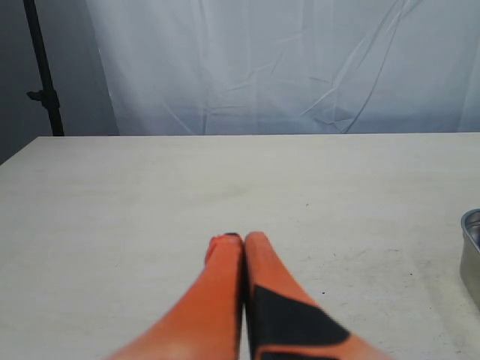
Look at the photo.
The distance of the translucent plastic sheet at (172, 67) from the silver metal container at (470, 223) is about 55cm.
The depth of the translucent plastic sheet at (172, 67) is 70cm.
